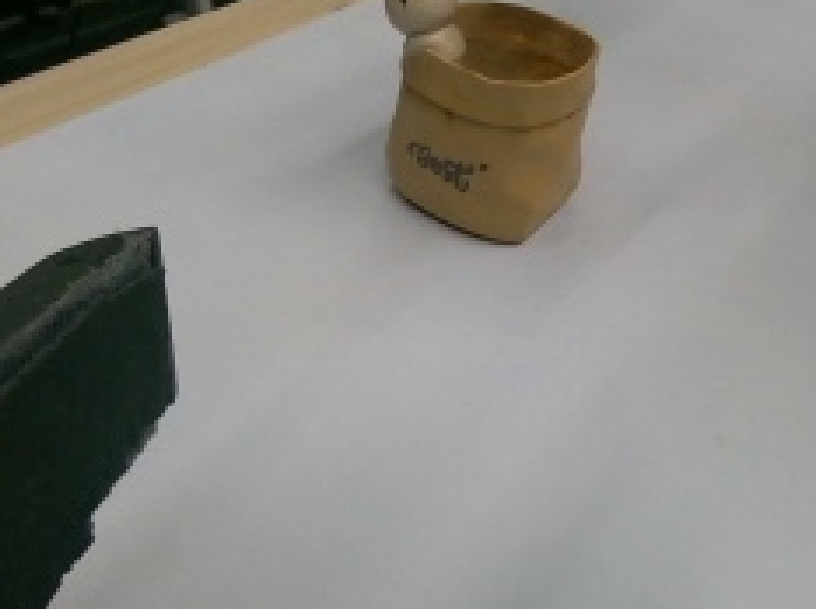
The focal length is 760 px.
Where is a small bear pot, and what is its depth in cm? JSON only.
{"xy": [495, 138], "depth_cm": 29.0}
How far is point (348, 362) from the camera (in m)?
0.27
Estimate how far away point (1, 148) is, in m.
0.35
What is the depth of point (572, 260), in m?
0.32
